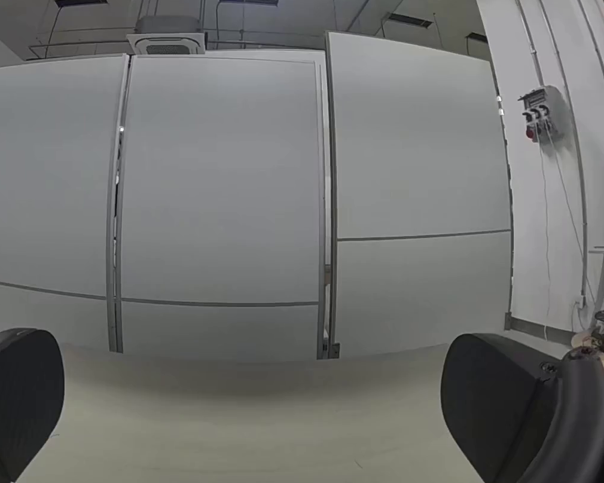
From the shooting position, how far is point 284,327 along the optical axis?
1.60 meters

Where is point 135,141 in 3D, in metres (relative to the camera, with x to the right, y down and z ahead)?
(-0.781, -0.452, 1.410)

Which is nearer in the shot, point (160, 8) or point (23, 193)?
point (23, 193)

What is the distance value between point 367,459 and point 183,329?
1099 mm

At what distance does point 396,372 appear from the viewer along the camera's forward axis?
1103 millimetres

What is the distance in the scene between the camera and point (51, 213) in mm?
1330

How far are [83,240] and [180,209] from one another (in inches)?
19.83

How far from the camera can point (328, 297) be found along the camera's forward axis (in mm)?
1648

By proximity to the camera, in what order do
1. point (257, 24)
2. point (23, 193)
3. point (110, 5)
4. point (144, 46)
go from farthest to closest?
1. point (257, 24)
2. point (110, 5)
3. point (144, 46)
4. point (23, 193)

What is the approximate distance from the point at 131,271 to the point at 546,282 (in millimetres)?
2805

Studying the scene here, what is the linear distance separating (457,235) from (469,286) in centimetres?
31.2

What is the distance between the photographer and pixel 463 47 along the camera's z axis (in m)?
7.36

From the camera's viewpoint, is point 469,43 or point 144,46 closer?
point 144,46

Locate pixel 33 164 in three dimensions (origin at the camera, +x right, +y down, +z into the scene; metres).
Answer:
(-1.323, -0.323, 1.290)

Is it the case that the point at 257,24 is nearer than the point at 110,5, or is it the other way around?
the point at 110,5

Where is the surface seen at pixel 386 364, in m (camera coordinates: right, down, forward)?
(0.307, 0.451, 1.182)

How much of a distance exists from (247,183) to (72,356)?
1.04 meters

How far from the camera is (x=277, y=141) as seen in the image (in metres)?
1.56

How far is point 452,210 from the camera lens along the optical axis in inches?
69.85

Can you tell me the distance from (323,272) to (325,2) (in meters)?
6.61

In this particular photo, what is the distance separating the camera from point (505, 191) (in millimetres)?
1878

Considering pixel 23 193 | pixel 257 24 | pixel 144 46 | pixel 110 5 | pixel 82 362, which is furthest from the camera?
pixel 257 24

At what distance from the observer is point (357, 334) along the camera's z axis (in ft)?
5.45
